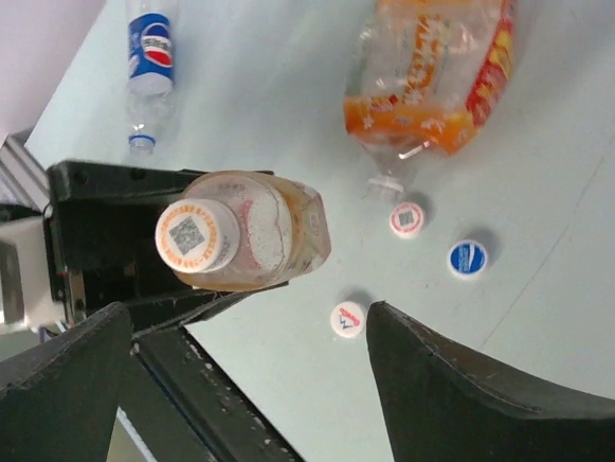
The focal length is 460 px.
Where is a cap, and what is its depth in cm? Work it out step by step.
Pixel: (468, 256)
Endpoints: (453, 273), (482, 245)
Apparent span = √((482 − 453)² + (273 − 245)²) = 40 px
Physical span ≈ 3.0 cm
Distance from the camera = focal length × physical span / apparent span = 460 × 3.0 / 40 = 34.5 cm
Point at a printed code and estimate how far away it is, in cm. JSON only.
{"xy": [187, 237], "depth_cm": 18.0}
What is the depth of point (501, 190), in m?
0.36
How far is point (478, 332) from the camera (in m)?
0.35
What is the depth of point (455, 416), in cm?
8.2
